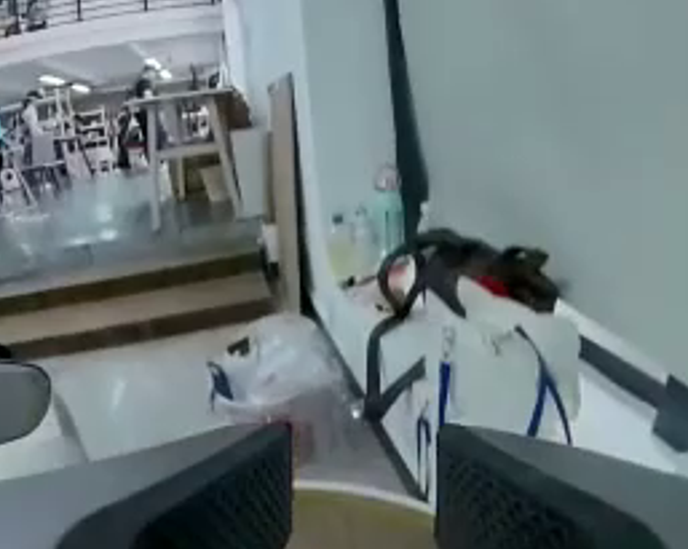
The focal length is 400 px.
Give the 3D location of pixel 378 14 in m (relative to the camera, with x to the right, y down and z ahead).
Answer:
(0.094, -0.729, 0.994)

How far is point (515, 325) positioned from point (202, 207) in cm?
274.9

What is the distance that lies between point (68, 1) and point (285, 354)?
8055mm

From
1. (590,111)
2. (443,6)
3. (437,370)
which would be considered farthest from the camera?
(443,6)

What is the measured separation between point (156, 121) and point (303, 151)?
124.9cm

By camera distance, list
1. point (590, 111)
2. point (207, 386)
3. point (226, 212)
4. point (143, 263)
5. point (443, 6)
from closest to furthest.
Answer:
point (590, 111) < point (443, 6) < point (207, 386) < point (143, 263) < point (226, 212)

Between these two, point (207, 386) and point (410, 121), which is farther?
point (207, 386)

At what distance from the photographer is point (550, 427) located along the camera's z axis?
0.442 m

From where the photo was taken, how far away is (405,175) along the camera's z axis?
1202 mm

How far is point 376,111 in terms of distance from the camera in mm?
1097

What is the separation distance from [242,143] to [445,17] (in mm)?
1660

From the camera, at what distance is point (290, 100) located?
1.341m

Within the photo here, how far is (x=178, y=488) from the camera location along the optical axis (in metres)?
0.078

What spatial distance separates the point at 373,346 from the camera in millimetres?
844

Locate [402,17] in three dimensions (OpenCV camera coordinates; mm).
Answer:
(160, -708, 973)

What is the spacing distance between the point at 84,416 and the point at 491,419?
1385mm

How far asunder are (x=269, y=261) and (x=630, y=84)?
1.979 m

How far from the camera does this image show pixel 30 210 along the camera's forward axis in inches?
137.34

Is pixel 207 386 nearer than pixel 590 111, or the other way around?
pixel 590 111

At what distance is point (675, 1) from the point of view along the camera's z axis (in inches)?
12.20

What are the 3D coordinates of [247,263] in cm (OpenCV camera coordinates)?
(-50.5, -5.2, 208.7)

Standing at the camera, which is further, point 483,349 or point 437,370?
point 437,370

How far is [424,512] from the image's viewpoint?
1.327 feet
